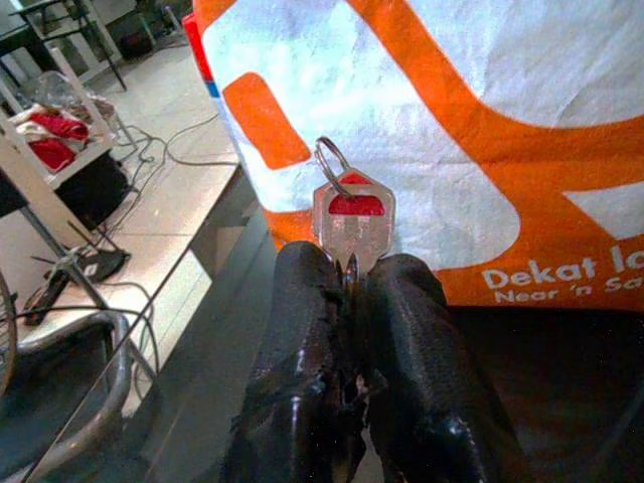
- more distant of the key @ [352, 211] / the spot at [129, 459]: The spot at [129, 459]
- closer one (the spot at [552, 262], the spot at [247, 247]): The spot at [552, 262]
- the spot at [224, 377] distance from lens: 337 millimeters
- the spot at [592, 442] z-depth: 228 millimeters
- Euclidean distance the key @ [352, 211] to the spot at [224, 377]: 279 millimeters
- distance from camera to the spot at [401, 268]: 89 millimeters
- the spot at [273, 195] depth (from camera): 274 millimeters
